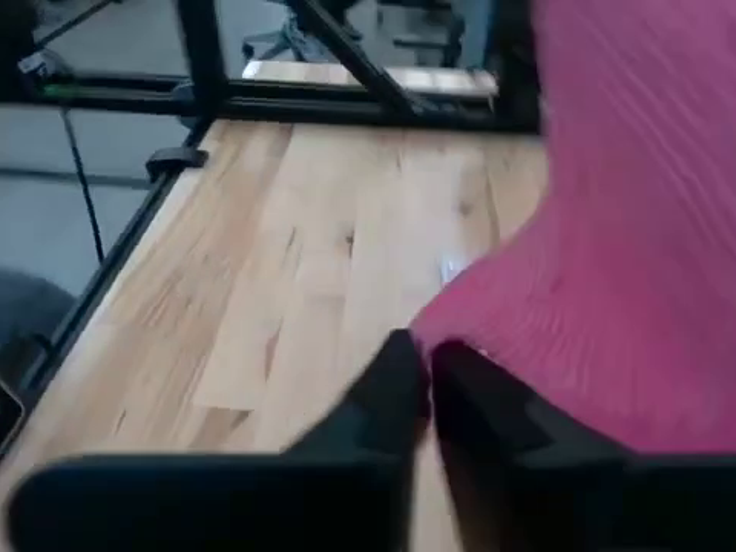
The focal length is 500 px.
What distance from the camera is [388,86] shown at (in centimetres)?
56.4

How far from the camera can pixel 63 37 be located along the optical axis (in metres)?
2.928

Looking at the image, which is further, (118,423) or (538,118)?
(538,118)

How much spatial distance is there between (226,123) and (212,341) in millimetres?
331

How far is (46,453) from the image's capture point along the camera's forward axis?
28.9 centimetres

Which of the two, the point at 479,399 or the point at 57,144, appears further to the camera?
the point at 57,144

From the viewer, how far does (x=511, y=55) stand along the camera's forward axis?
53.7 cm

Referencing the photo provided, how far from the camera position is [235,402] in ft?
1.038

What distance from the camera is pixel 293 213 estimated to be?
0.463m

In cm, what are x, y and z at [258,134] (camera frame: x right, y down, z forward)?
(-12.6, -16.3, 56.9)

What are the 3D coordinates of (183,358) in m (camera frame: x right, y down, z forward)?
(-0.127, 0.056, 0.340)

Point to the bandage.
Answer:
(652, 246)

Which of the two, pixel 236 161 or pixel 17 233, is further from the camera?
pixel 17 233

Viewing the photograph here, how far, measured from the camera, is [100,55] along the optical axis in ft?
9.020

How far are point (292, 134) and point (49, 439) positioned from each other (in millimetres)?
393

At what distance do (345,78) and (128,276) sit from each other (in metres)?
0.415

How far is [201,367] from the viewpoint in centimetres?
33.5

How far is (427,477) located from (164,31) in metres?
3.447
